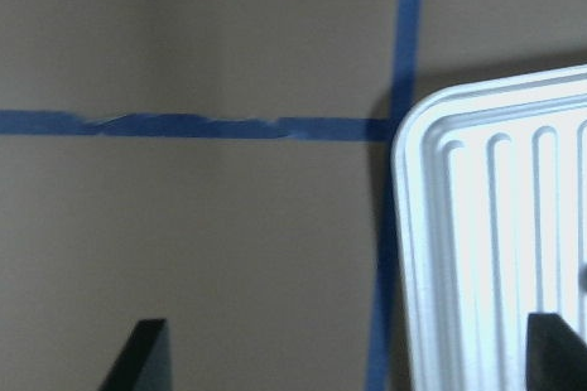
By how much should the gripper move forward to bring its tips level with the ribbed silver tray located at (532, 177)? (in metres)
approx. 0.105 meters
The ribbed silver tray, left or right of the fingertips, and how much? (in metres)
0.091 meters right
